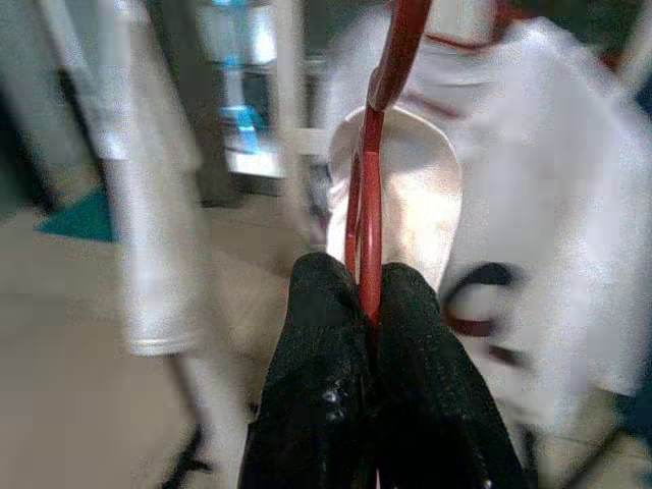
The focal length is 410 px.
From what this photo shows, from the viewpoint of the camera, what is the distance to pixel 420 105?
389 millimetres

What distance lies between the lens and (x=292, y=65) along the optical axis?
3.113 feet

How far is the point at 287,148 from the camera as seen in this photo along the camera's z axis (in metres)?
1.07

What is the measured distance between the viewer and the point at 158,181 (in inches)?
12.51

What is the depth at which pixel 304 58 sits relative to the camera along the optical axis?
37.28 inches

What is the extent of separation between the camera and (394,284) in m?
0.08

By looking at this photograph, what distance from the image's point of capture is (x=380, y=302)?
0.08 metres

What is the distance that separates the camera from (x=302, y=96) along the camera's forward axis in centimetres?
99.5

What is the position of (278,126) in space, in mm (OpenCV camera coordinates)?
(-116, -282, 1042)

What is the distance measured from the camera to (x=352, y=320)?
0.07m

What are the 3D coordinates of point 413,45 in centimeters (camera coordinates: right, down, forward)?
(1.6, -3.4, 7.3)

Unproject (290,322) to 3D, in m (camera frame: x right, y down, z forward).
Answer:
(-0.006, 0.015, 0.073)
